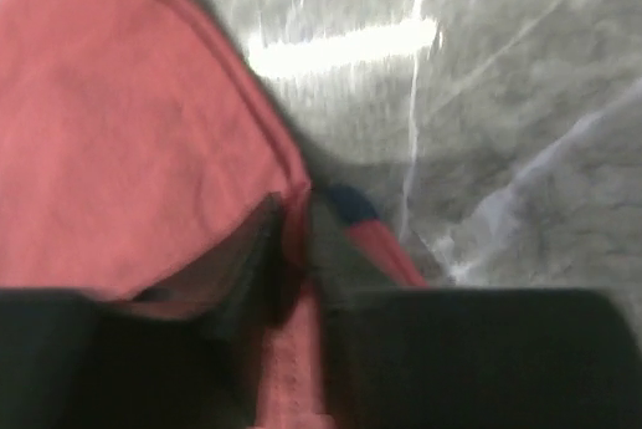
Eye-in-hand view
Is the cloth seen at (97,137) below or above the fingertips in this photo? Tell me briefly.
In the photo, the cloth seen at (97,137) is above the fingertips.

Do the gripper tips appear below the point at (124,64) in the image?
Yes.

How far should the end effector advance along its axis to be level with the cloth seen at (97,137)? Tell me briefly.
Something like 4.4cm.

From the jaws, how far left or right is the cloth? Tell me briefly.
8.0cm to the left or so.

